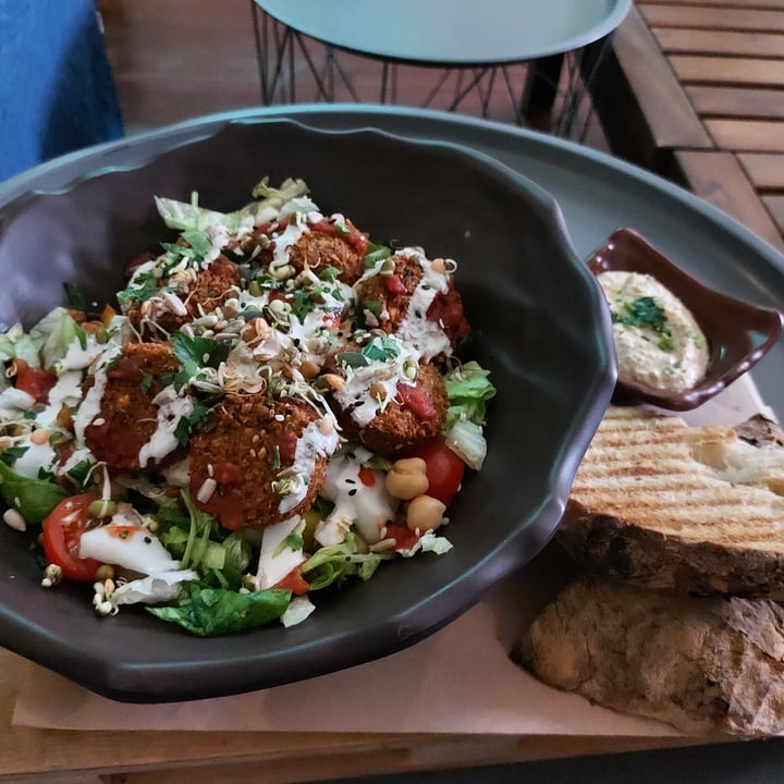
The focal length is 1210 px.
The cherry tomato half near <70, 537> is at a depth of 0.333m.
The distance between the lens and the dark ceramic bowl near <710, 311> is 0.424m.
From the green lettuce leaf near <223, 610> to the dark ceramic bowl near <710, 311> it is 0.208m.
